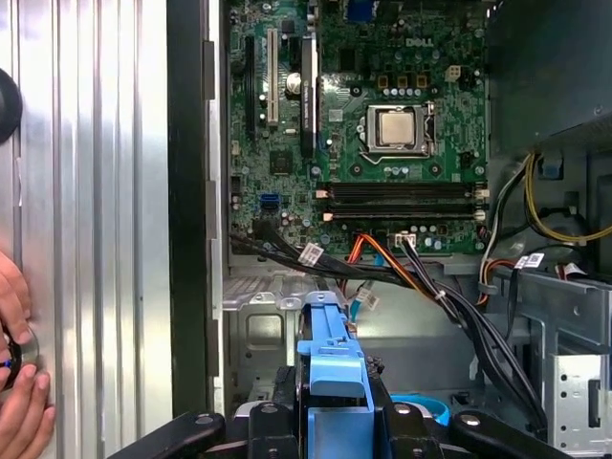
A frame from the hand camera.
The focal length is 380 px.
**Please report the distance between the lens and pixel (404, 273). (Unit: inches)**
Roughly 12.1 inches from the viewpoint.

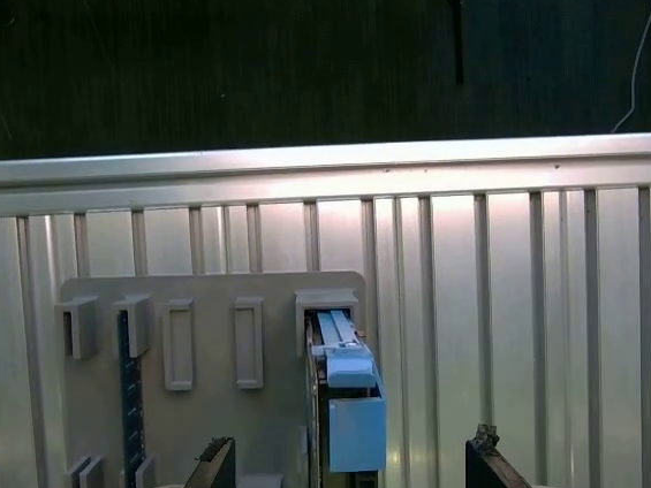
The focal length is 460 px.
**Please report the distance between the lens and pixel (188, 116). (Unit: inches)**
Roughly 43.2 inches from the viewpoint.

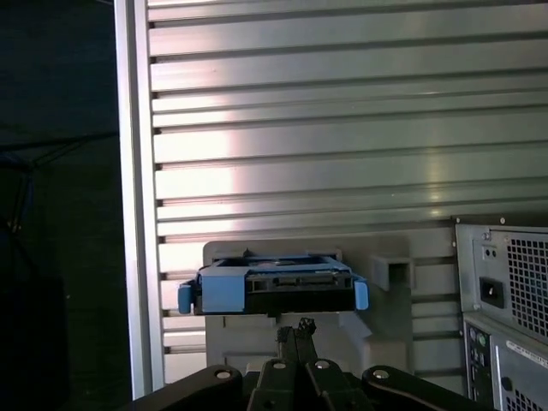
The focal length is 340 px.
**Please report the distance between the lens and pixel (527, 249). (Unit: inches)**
Roughly 10.6 inches from the viewpoint.

